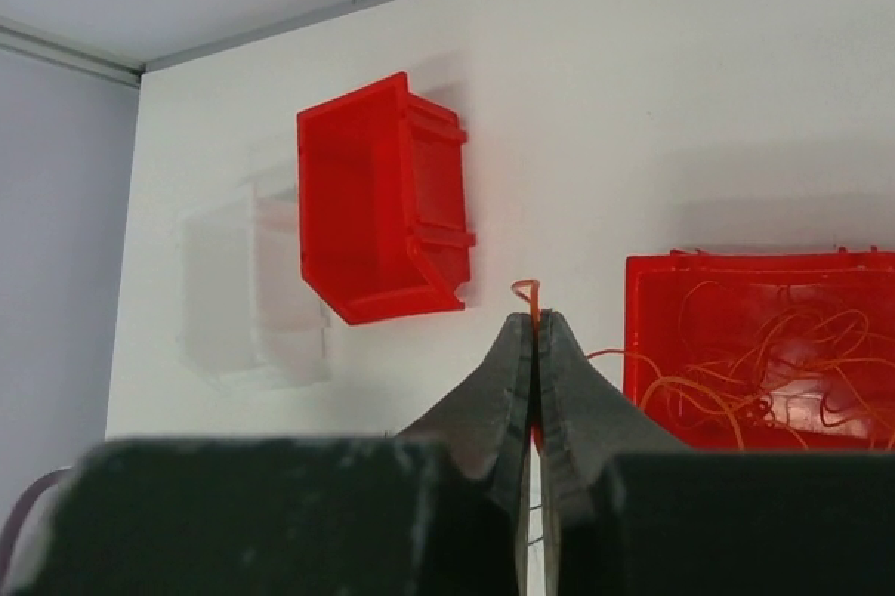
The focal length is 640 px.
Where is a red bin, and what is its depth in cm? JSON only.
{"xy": [383, 229], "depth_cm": 57.0}
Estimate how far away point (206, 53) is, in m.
0.744
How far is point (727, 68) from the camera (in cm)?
43.3
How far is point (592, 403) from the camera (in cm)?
8.9
